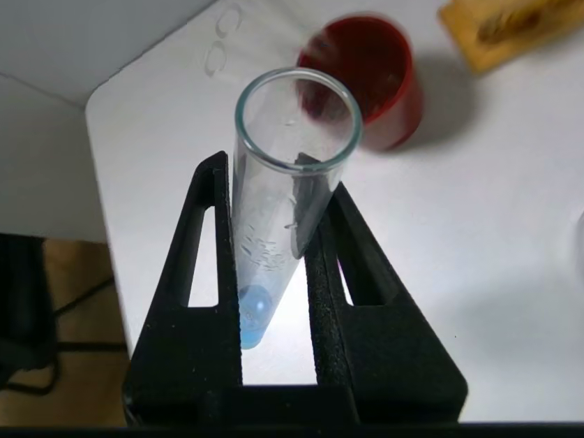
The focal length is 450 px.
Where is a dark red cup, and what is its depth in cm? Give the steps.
Pixel: (360, 51)
Endpoints: (327, 24), (418, 125)
Size in pixels = √((418 − 327)² + (125 − 24)²) = 136 px
Actual size ≈ 10.2 cm
Depth = focal length × actual size / size in pixels = 450 × 10.2 / 136 = 33.8 cm
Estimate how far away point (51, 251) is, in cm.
187.0
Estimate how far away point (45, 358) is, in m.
1.045
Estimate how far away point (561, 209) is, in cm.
30.2
